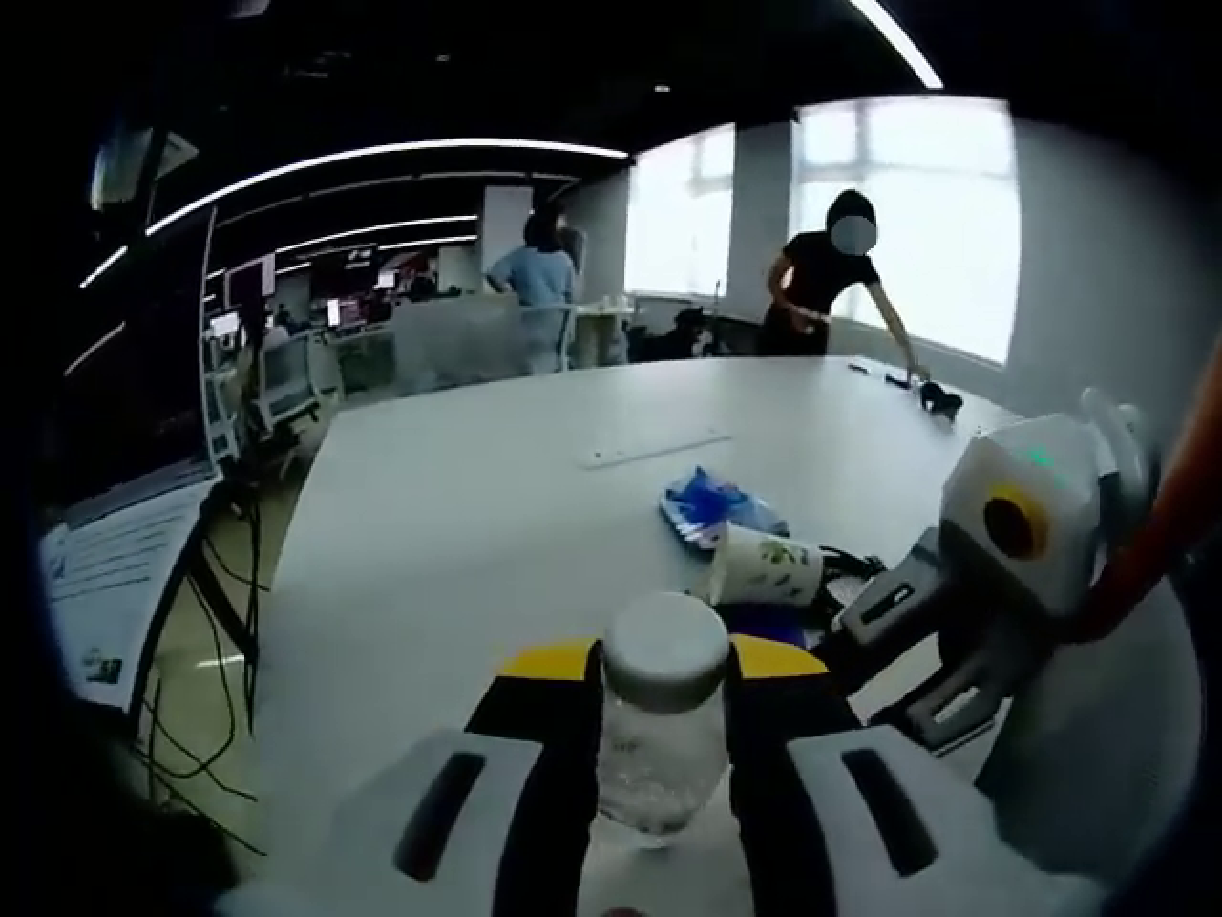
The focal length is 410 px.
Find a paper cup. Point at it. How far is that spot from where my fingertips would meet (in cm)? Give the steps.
Where the fingertips would meet: at (642, 627), depth ≈ 12.4 cm
Paper cup: at (760, 568), depth ≈ 29.0 cm
Forward = object depth − fingertip depth = 29.0 − 12.4 = 16.6 cm
Right of the fingertips ≈ 8.5 cm
Down from the fingertips ≈ 2.2 cm
Total distance = √(forward² + right² + down²) = √(16.6² + 8.5² + 2.2²) = 18.8 cm
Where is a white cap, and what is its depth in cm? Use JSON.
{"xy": [669, 640], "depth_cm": 9.9}
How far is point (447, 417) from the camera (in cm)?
75.5
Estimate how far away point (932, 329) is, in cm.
191.8
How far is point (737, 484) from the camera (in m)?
0.546
